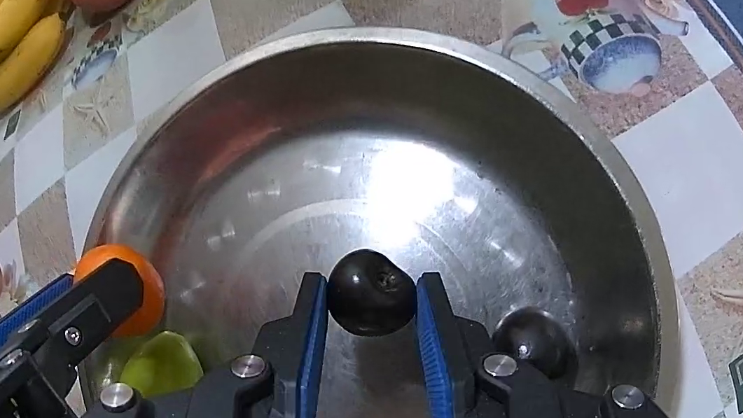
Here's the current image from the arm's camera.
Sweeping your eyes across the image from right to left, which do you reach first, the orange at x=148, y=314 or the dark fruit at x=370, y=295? the dark fruit
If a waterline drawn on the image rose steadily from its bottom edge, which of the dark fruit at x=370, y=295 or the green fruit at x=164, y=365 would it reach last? the dark fruit
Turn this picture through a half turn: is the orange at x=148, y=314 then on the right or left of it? right
